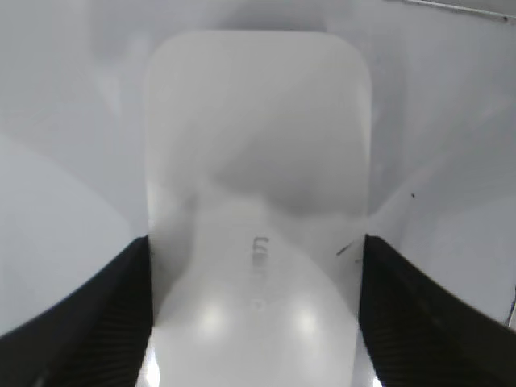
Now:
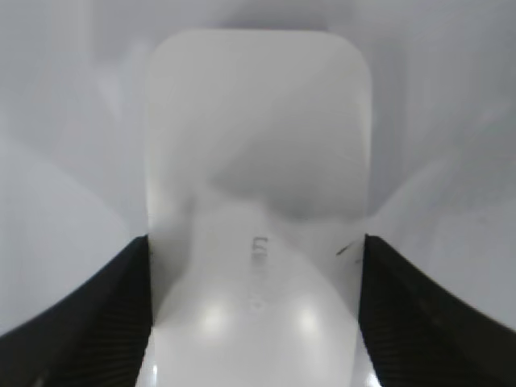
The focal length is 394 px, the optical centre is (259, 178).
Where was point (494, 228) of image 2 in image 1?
[464, 274]
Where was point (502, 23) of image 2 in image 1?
[470, 91]
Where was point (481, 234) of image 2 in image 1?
[452, 279]
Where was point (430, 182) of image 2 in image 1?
[404, 231]
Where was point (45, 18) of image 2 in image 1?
[57, 79]
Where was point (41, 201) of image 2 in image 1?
[48, 238]
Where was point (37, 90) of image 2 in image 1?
[48, 141]
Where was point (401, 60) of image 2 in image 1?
[376, 122]
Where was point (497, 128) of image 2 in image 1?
[466, 184]
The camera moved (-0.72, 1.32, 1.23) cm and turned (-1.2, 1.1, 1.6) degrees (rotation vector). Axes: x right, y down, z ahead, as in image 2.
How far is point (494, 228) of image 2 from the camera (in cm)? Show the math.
In image 1: (464, 274)
Lens distortion: small
Corrected for the turn = (464, 274) rotated by (1.2, -1.1, -1.6) degrees = (456, 259)
Shift in x = 456 - 494 = -38 px
Pixels from centre = 456 - 259 = 197 px
Depth = (focal length * move right - pixels from centre * move ahead) / shift = (394 * (-0.72) - 197 * 1.23) / (-38) = (-283.68 - 242.31) / (-38) = -525.99 / (-38) = 13.8 cm
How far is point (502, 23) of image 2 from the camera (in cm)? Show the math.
In image 1: (470, 91)
Lens distortion: small
Corrected for the turn = (470, 91) rotated by (1.2, -1.1, -1.6) degrees = (459, 77)
Shift in y = 77 - 23 = 54 px
Pixels from centre = 77 - 178 = -101 px
Depth = (focal length * move down - pixels from centre * move ahead) / shift = (394 * 1.32 - (-101) * 1.23) / 54 = (520.08 - (-124.23)) / 54 = 644.31 / 54 = 11.9 cm
